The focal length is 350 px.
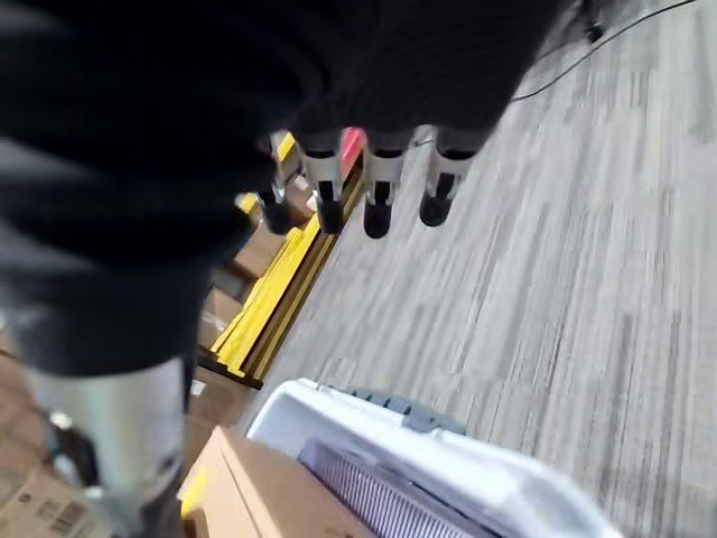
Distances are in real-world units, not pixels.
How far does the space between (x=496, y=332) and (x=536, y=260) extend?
0.642 feet

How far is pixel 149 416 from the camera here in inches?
3.98

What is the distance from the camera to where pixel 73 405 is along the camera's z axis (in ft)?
0.302

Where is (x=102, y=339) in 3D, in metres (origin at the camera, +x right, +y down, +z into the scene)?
(-0.049, 0.011, 0.073)

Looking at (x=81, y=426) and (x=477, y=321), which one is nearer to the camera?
(x=81, y=426)

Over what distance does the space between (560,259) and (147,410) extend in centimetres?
88.4

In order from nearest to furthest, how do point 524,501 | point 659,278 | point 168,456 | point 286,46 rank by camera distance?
point 286,46, point 168,456, point 524,501, point 659,278

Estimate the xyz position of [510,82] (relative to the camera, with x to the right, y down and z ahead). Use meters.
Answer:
(0.034, -0.041, 0.071)

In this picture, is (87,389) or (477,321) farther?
(477,321)

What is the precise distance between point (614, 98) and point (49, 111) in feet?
4.040

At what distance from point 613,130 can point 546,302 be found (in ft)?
1.610

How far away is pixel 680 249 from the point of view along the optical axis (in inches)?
24.56

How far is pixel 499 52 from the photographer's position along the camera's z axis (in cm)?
6.2

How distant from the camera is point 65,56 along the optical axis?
38 millimetres

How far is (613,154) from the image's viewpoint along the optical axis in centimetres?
83.9

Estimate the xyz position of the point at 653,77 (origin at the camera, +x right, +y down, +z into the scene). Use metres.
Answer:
(0.783, -0.522, 0.872)

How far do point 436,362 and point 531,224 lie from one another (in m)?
0.417

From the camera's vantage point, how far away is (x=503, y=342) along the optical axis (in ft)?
2.546

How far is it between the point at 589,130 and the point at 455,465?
104.8cm

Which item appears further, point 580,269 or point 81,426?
point 580,269

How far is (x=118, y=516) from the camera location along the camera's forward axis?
12.2 cm

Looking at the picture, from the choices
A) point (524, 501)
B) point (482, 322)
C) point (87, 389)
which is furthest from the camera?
point (482, 322)

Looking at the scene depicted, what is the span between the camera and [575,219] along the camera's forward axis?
81.8 cm
